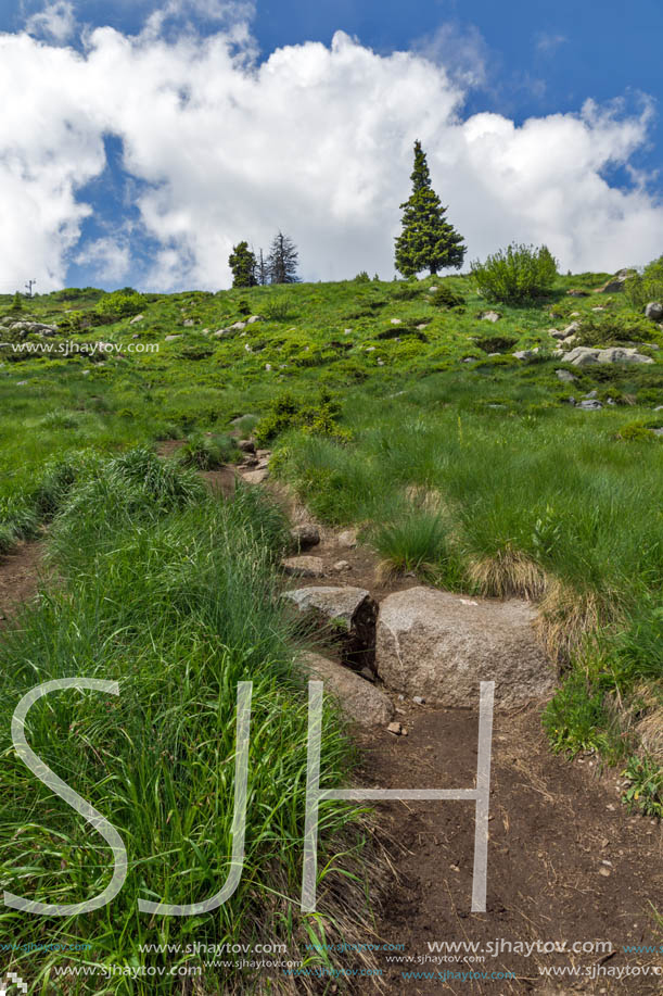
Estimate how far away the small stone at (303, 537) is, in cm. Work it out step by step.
Edge pixels: (290, 537), (320, 537)
Physical size ≈ 35.4 cm
Size in pixels = 320 - 290 = 30 px
Focal length ≈ 510 px
Distance = focal length × physical size / size in pixels = 510 × 35.4 / 30 = 601.8 cm
